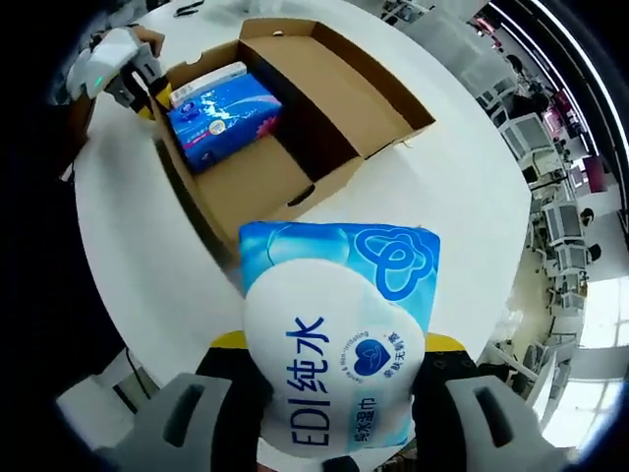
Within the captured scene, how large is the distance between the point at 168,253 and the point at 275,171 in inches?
7.07

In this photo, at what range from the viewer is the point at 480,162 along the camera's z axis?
0.42 metres

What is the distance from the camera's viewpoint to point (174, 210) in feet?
0.71

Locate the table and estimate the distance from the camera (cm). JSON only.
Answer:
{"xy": [472, 187], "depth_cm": 38.2}

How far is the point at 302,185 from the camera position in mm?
267

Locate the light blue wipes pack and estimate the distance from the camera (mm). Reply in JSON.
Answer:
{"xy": [340, 338], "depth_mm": 67}

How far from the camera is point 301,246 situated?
73 millimetres

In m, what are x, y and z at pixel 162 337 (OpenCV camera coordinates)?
(-0.217, 0.125, 0.185)

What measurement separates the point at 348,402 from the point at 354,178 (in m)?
0.28

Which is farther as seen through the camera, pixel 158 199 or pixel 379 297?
pixel 158 199

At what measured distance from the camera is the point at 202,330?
0.676 ft

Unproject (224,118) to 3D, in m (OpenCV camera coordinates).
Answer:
(-0.122, -0.146, 0.191)

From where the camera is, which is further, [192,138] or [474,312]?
[474,312]

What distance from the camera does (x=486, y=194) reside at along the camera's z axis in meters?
0.40

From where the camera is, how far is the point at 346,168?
0.629 feet

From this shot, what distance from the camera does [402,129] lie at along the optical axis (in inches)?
9.87

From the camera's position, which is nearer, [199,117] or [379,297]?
[379,297]

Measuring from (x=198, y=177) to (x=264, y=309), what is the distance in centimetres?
24.8

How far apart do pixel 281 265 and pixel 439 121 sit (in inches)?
20.79
